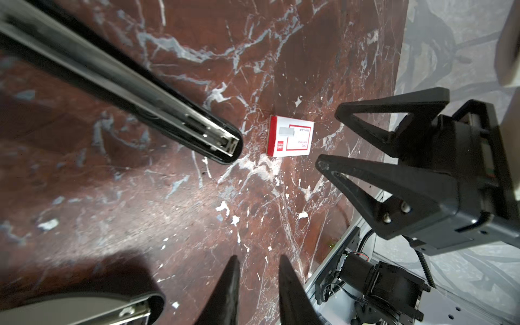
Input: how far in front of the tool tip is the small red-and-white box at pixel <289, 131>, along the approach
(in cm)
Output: Approximately 13.0cm.
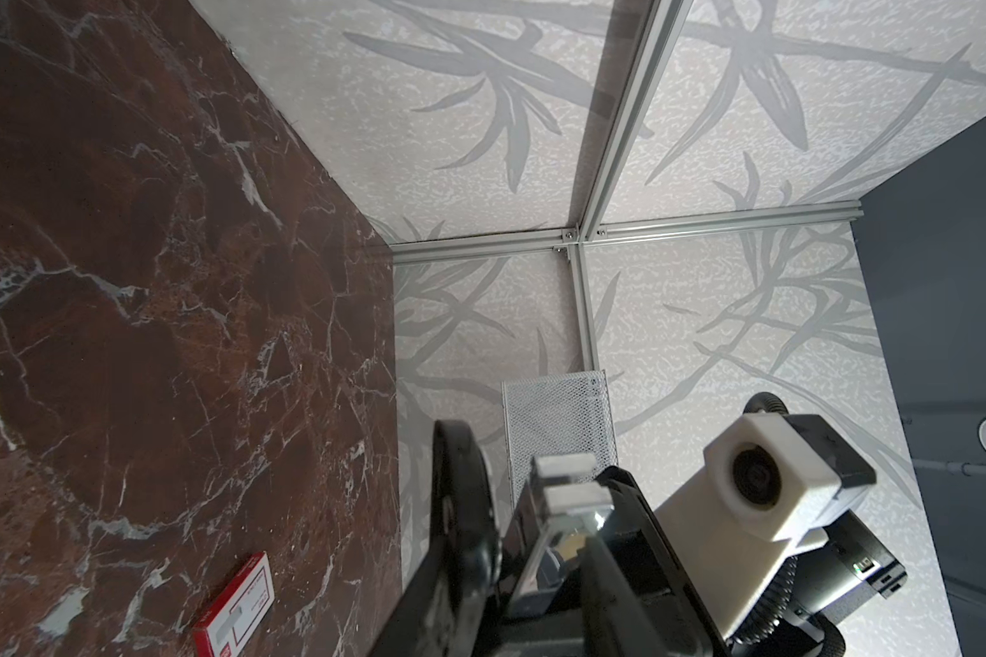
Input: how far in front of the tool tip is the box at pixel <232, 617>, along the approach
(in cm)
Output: Approximately 12.0cm.
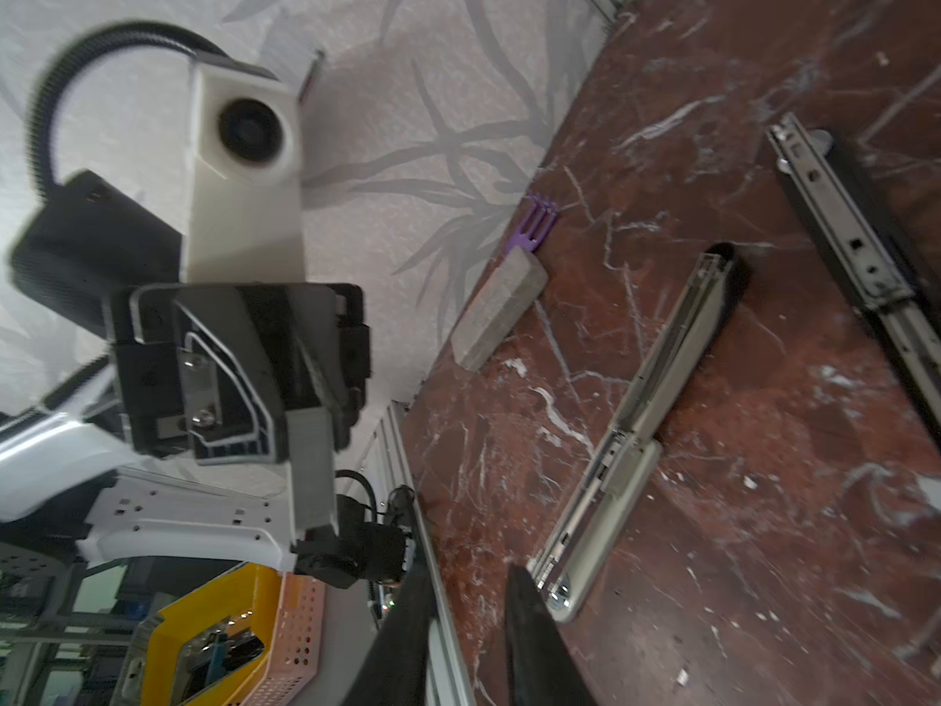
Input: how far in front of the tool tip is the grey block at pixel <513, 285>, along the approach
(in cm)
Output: Approximately 40.8cm.
